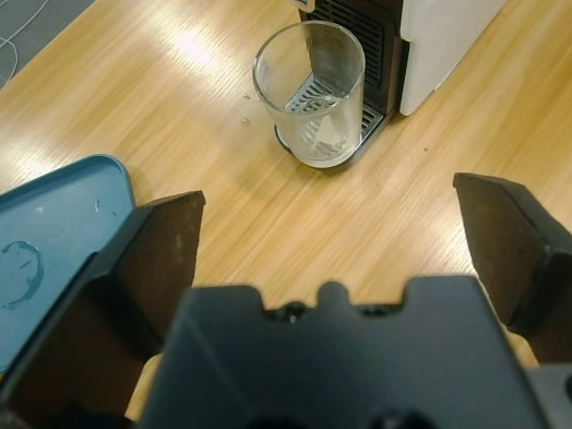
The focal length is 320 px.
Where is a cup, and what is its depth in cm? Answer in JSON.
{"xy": [323, 111], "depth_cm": 21.3}
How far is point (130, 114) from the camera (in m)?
0.346
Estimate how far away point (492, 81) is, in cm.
31.2
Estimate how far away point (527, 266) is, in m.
0.079
